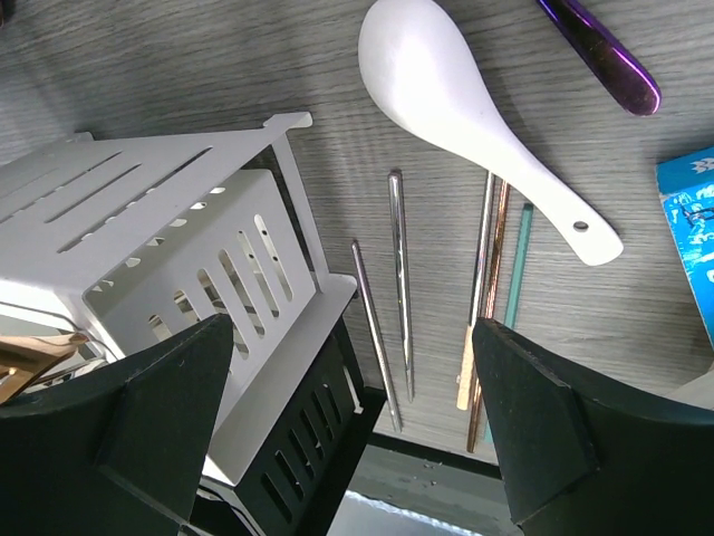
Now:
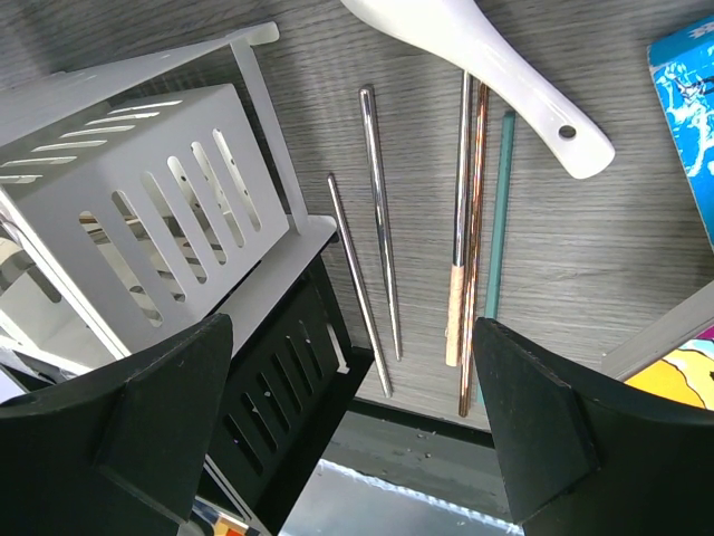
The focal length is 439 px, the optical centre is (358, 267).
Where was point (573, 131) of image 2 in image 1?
[586, 225]
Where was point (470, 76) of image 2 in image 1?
[492, 174]
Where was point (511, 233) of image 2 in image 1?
[524, 301]
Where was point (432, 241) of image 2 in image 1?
[449, 303]
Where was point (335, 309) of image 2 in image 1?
[350, 354]
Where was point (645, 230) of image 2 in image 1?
[647, 307]
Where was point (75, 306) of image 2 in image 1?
hidden
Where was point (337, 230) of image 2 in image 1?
[358, 288]
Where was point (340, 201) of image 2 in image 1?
[362, 264]
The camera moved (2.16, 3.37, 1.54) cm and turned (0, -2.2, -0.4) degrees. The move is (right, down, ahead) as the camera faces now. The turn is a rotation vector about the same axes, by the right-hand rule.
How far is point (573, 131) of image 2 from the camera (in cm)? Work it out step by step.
In image 1: (586, 225)
Lens distortion: small
Corrected for the turn = (586, 225) rotated by (0, 2.2, 0.4) degrees = (608, 226)
Parallax in y = 226 - 131 = 95 px
Pixels from centre = 226 - 267 = -41 px
Depth = (focal length × move down - pixels from centre × move ahead) / parallax = (439 × 3.37 - (-41) × 1.54) / 95 = (1479.43 - (-63.14)) / 95 = 1542.57 / 95 = 16.2 cm
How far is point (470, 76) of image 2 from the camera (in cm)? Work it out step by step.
In image 1: (492, 174)
Lens distortion: small
Corrected for the turn = (492, 174) rotated by (0, 2.2, 0.4) degrees = (511, 174)
Parallax in y = 174 - 76 = 98 px
Pixels from centre = 174 - 267 = -93 px
Depth = (focal length × move down - pixels from centre × move ahead) / parallax = (439 × 3.37 - (-93) × 1.54) / 98 = (1479.43 - (-143.22)) / 98 = 1622.65 / 98 = 16.6 cm
